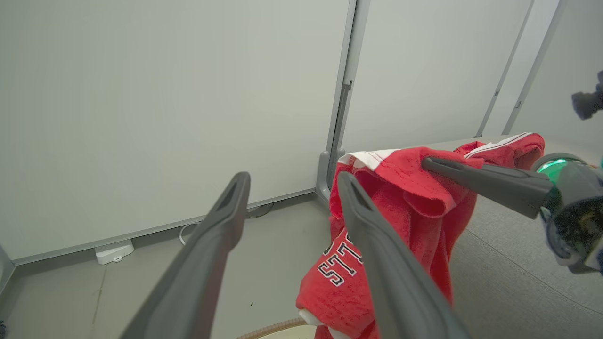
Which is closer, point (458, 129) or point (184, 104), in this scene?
point (184, 104)

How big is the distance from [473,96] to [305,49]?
1.030 metres

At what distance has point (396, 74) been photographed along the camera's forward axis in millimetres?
870

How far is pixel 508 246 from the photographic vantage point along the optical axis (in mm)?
349

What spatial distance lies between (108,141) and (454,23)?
123.0cm

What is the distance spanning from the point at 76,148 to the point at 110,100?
0.452 ft

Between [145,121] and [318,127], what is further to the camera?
[318,127]

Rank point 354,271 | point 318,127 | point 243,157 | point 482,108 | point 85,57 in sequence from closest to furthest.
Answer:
point 354,271 < point 85,57 < point 243,157 < point 318,127 < point 482,108

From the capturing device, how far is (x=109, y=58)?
46.5cm

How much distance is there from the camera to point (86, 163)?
0.525 metres

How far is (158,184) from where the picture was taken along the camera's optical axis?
0.630 metres

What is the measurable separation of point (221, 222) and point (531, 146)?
1.794 ft

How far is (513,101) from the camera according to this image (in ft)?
3.920

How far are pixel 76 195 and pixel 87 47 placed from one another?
350 mm

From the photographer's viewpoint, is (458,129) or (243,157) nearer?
(243,157)

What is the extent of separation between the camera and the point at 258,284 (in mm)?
632

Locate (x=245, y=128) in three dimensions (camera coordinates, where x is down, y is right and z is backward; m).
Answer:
(-0.100, -0.165, -0.684)

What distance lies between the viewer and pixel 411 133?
1.082 metres

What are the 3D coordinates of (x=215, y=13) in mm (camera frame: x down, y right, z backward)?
(-345, -198, -524)

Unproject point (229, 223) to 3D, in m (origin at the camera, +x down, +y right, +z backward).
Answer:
(0.021, -0.024, -0.078)

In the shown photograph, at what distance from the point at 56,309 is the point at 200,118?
58.1 centimetres

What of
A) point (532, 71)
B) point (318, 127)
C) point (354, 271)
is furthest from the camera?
point (532, 71)

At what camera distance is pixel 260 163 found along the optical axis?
76.3cm
